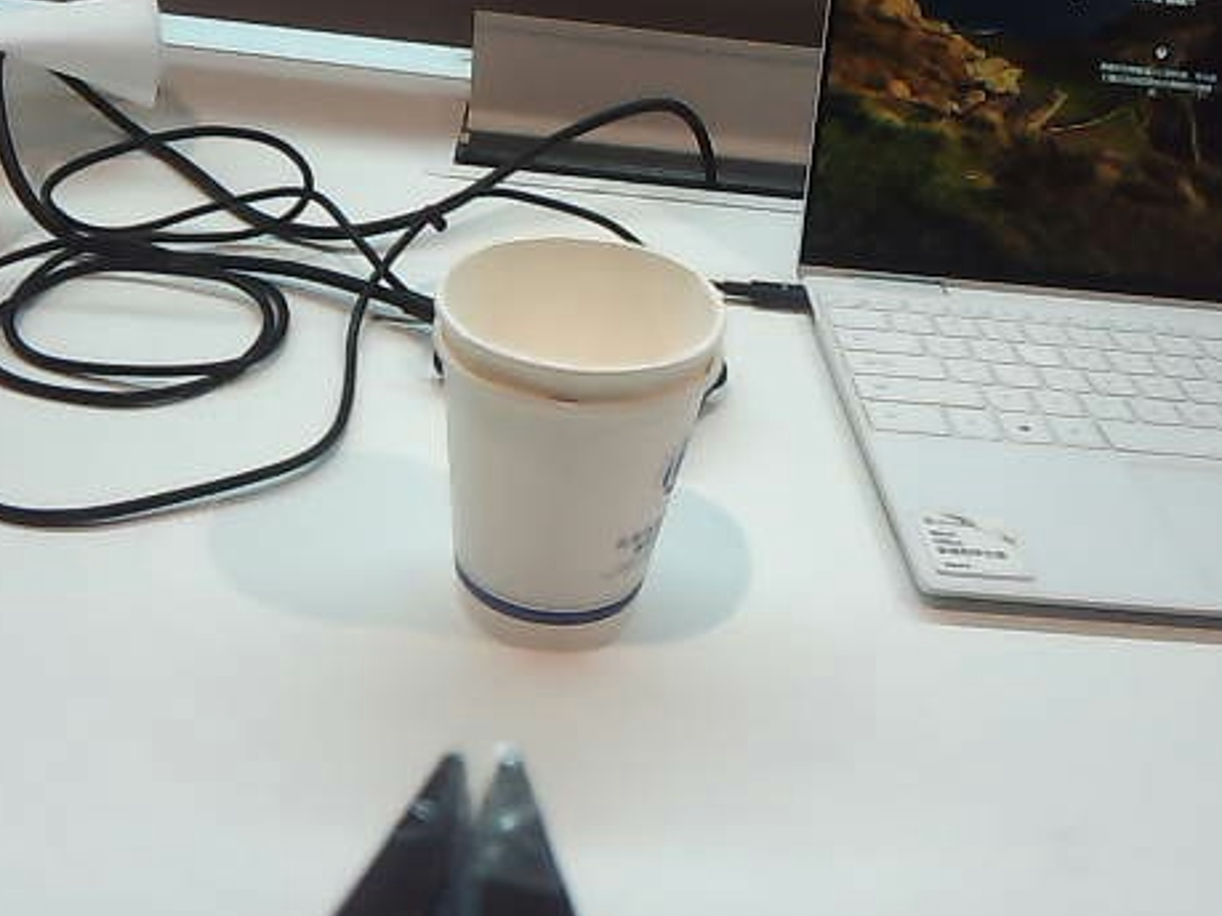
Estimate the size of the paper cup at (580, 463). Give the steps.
True span: about 11.0 cm
Endpoints: (580, 240), (580, 645)
Span in pixels = 645 - 240 = 405 px
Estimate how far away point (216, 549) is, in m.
0.35
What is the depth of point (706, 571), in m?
0.36
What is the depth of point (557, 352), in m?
0.33
